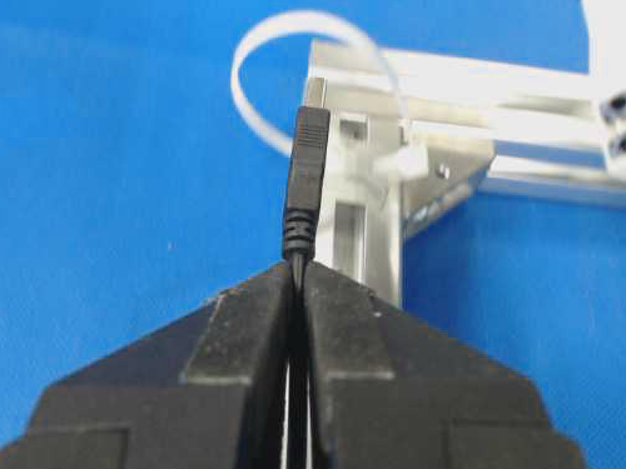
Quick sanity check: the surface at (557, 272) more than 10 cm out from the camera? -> Yes.
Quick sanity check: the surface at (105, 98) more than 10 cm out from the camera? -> Yes.
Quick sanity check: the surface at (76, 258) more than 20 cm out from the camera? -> Yes.
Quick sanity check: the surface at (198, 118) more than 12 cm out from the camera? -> Yes.
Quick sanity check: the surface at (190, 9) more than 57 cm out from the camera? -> No.
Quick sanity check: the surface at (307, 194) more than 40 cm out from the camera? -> No.
